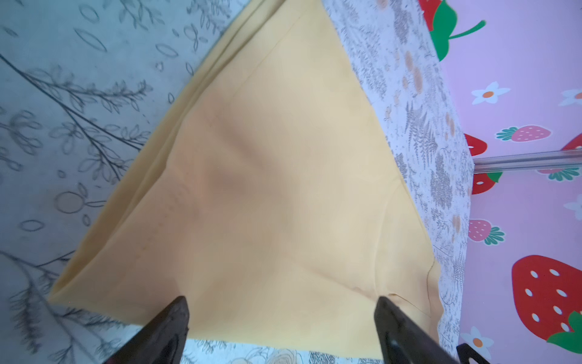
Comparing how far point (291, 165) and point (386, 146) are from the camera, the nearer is point (291, 165).
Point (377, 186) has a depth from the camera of 23.3 cm.
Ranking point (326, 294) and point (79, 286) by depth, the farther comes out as point (326, 294).
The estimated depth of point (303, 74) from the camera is 16.2 cm.
